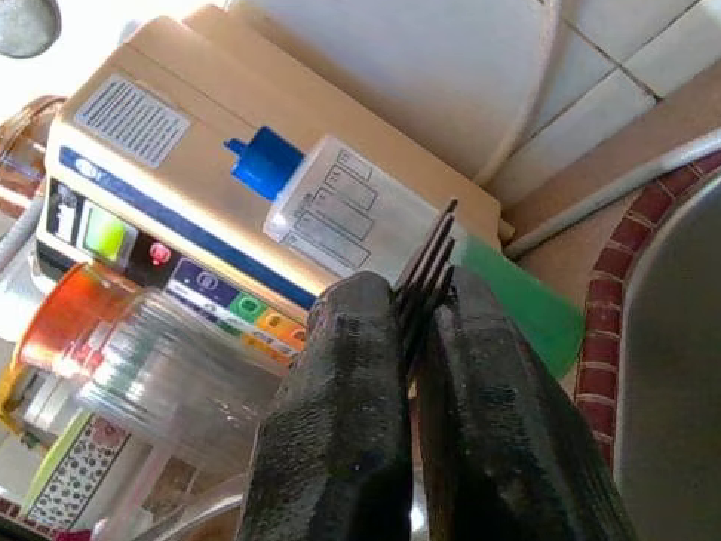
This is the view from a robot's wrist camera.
**Depth reading at the surface at [453, 21]? I need it in mm.**
approx. 375 mm

**Give the depth of the surface at [58, 248] relative to the camera. I need it in mm.**
approx. 393 mm

**Compute the depth of the surface at [338, 228] in camera coordinates. I need it in mm.**
approx. 277 mm

